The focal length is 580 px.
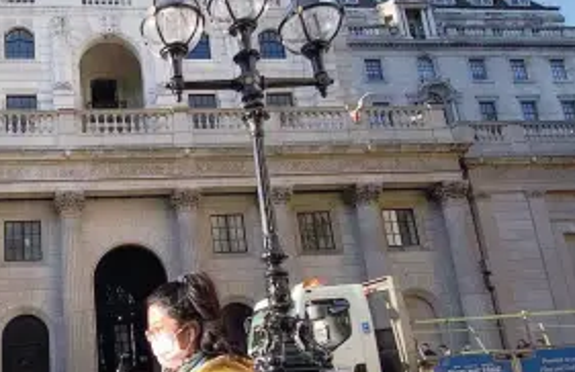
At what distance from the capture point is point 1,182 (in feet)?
58.5

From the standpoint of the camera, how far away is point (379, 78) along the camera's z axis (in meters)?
43.4

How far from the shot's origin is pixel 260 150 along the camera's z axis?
5.49 metres

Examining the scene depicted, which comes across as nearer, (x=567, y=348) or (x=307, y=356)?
(x=307, y=356)

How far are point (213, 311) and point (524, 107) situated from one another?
1860 inches

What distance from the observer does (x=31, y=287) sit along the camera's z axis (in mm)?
17823

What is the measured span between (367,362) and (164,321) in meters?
8.83

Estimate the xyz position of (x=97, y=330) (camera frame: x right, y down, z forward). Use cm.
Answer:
(-668, 509, 1923)

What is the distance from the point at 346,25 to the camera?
143ft

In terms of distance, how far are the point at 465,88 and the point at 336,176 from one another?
87.2 ft

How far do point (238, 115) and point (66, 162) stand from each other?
260 inches

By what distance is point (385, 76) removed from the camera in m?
43.5

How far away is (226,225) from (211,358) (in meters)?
18.8

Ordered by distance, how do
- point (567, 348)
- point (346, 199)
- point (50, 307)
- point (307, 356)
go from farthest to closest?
point (346, 199) > point (50, 307) > point (567, 348) > point (307, 356)

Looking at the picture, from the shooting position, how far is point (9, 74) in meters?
22.9

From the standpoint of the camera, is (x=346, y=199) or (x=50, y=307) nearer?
(x=50, y=307)

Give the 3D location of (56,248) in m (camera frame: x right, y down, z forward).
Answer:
(-7.82, 2.10, 18.41)

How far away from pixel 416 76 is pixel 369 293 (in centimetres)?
3440

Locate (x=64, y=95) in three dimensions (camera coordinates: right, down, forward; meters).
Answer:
(-9.21, -3.79, 22.89)

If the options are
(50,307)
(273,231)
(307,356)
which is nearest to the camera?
(307,356)

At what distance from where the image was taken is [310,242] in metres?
21.6

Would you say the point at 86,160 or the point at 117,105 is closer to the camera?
the point at 86,160

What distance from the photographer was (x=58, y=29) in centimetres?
2408
